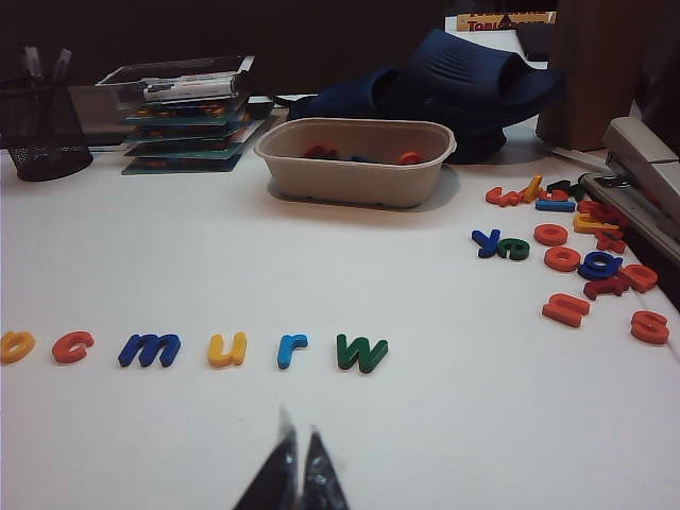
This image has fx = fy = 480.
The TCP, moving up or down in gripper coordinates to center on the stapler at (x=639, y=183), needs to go 0.08m down.
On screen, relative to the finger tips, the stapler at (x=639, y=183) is higher.
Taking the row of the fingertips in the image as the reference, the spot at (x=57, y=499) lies below it.
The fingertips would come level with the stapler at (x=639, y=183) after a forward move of 0.31m.
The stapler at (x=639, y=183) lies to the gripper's right.
